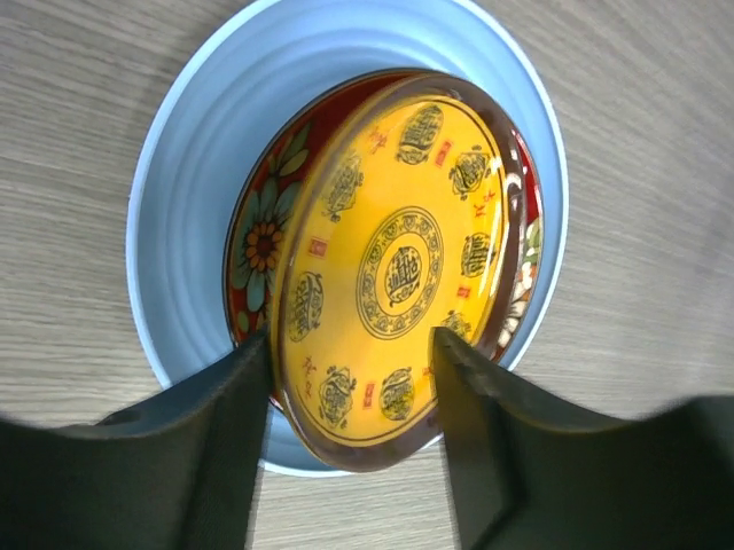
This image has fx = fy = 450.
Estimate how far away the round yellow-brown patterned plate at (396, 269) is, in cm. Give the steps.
True size ~ 14.5 cm
Edges: (337, 467), (455, 78)
Apparent size = sqrt((455 - 337)**2 + (467 - 78)**2) = 407 px
Depth = focal length * true size / apparent size = 450 * 14.5 / 407 = 16.0 cm
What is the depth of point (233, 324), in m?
0.15
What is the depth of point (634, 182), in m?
0.29
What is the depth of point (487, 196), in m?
0.20
